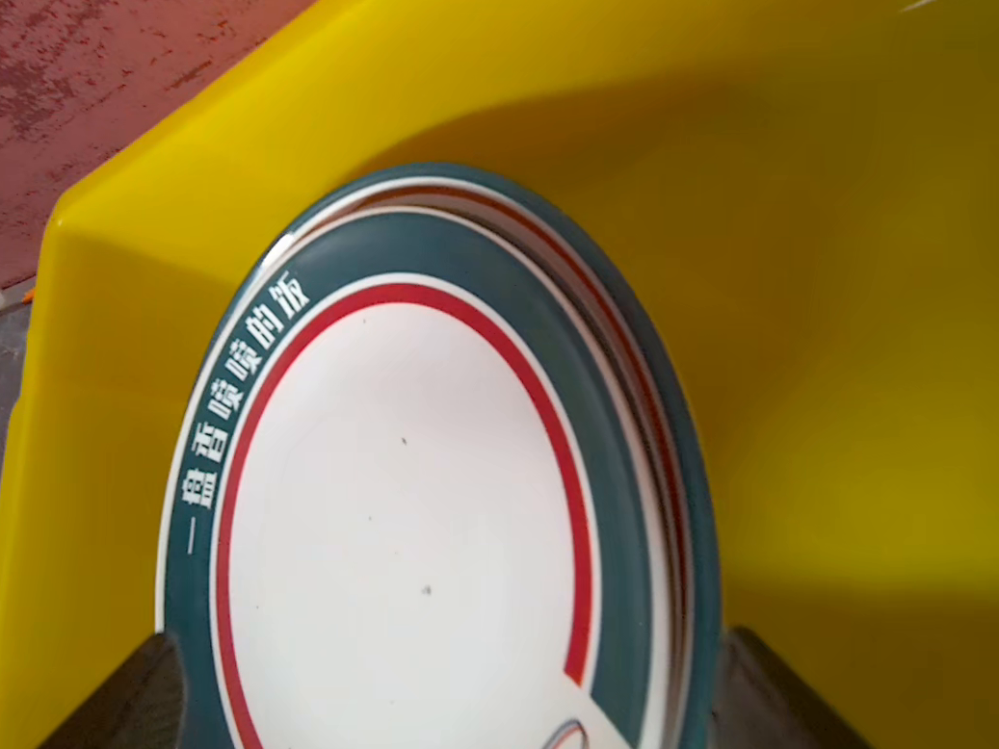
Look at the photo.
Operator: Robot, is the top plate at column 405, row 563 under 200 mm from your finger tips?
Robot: yes
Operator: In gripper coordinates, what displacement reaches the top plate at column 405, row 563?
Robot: 10 mm to the left, then 48 mm down, then 66 mm forward
